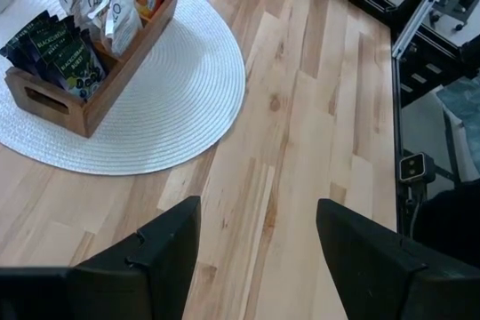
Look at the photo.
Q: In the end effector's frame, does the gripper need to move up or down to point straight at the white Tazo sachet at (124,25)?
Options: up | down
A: up
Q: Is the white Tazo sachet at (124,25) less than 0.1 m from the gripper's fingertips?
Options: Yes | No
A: No
